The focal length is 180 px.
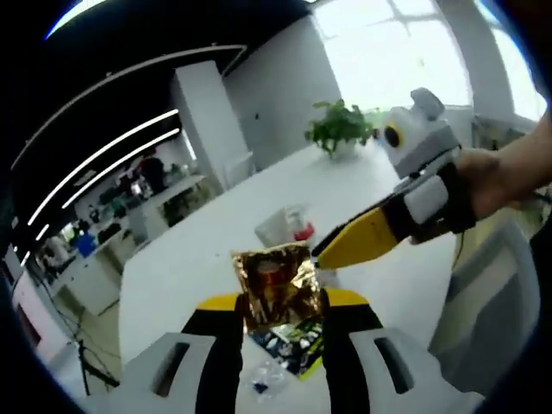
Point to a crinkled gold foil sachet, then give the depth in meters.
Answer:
(276, 285), 0.118 meters

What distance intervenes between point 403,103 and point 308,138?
162.7cm

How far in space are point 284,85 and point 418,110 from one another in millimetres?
3013

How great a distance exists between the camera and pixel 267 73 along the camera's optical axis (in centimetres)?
253.3

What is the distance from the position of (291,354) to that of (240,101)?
13.046 feet

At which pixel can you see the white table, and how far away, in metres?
(191, 260), 0.585 metres

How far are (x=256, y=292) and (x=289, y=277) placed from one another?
2.5 centimetres

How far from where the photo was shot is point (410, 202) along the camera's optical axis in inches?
4.05

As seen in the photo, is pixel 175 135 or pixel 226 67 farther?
pixel 175 135

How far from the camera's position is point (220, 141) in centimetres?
272.7

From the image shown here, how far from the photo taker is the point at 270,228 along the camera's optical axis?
0.264m

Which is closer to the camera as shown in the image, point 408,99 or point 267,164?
point 408,99

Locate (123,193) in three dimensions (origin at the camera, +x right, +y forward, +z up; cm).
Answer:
(-408.2, 348.3, 32.3)

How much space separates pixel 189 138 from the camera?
2756 millimetres

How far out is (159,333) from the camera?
314 millimetres

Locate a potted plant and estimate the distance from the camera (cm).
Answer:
[340,130], 84.4 cm

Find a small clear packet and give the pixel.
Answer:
(264, 379)

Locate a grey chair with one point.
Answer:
[492,329]

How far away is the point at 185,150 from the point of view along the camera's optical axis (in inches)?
185.41

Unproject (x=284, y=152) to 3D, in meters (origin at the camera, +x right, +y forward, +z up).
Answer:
(0.074, 3.303, 0.996)

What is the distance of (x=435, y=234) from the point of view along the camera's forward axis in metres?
0.131

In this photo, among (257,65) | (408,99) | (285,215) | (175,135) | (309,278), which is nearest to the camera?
(309,278)
